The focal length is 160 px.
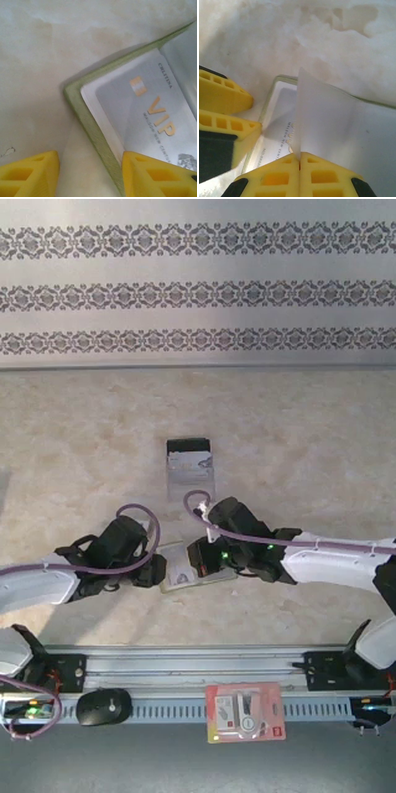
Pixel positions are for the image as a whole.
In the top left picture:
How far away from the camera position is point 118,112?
10.3 centimetres

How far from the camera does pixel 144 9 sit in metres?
0.122

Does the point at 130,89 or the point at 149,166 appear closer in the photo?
the point at 149,166

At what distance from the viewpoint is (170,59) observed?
0.387 ft

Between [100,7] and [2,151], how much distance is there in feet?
0.348

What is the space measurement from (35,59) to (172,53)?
94mm

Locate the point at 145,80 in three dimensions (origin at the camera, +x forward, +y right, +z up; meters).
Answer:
(0.111, 0.031, 0.012)

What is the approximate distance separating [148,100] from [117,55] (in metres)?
0.037

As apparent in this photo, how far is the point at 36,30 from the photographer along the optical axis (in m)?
0.091

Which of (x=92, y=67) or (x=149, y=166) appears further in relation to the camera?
(x=92, y=67)

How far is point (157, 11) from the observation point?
0.415ft

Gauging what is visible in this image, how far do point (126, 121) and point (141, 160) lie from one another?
0.092 ft

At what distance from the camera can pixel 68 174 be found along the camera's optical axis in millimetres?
95

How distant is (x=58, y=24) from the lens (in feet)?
0.315

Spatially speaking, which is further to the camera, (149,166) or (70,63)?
(70,63)

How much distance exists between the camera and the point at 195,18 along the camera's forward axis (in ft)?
0.467

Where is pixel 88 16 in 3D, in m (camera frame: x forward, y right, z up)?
(0.104, -0.007, 0.053)
